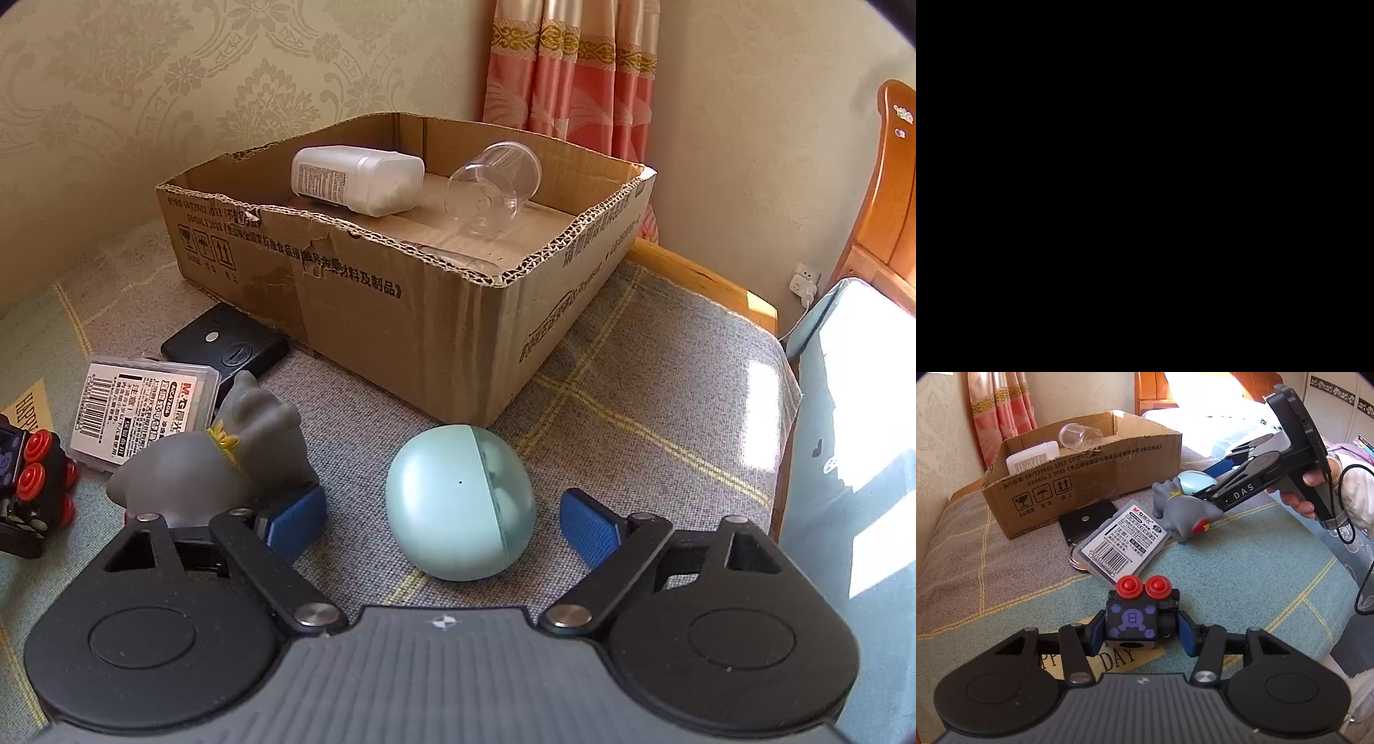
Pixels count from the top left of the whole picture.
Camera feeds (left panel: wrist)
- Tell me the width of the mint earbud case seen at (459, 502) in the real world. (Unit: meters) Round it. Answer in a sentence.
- The span of the mint earbud case seen at (459, 502) from edge to edge is 0.05 m.
